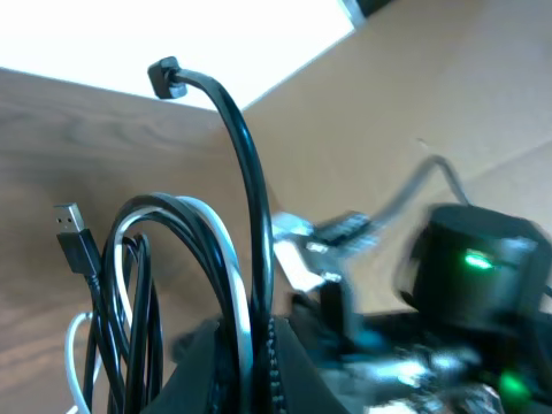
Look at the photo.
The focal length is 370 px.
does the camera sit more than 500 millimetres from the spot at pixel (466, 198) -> Yep.
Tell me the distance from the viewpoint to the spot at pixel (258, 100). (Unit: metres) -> 0.964 metres or so.
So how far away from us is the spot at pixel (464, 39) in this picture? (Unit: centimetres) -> That's 78.9 centimetres.
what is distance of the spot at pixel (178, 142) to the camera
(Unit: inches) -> It's roughly 27.8 inches from the lens.
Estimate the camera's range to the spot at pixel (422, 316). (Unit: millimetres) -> Around 235 millimetres.
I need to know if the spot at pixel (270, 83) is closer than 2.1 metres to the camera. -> Yep.
